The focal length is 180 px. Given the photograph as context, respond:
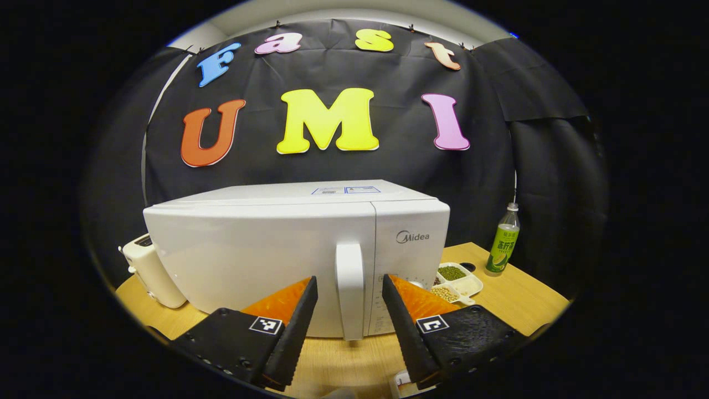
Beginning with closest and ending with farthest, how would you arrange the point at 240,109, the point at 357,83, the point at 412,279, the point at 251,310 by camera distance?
1. the point at 251,310
2. the point at 412,279
3. the point at 240,109
4. the point at 357,83

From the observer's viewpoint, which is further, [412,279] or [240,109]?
[240,109]

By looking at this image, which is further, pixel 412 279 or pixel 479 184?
pixel 479 184

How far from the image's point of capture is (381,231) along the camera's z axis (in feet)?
0.445

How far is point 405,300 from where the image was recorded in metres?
0.099

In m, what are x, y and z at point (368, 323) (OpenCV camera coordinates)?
(0.019, 0.167, 0.167)

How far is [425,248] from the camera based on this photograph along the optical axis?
14.2 cm

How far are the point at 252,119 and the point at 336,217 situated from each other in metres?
0.577

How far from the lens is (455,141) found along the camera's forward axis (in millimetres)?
550

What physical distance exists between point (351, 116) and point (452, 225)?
575mm

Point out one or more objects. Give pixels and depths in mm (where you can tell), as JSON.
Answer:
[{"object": "bottle", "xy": [503, 246]}, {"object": "table", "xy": [521, 294]}, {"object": "microwave", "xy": [266, 261], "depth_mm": 137}]

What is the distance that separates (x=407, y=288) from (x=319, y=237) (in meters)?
0.082

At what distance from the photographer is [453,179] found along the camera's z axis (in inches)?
22.45

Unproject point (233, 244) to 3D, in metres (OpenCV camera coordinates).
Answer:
(-0.108, 0.043, 0.130)

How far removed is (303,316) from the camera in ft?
0.291

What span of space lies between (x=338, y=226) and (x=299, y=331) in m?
0.091

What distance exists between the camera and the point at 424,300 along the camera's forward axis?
0.311 feet

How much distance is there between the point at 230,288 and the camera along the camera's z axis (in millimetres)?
142
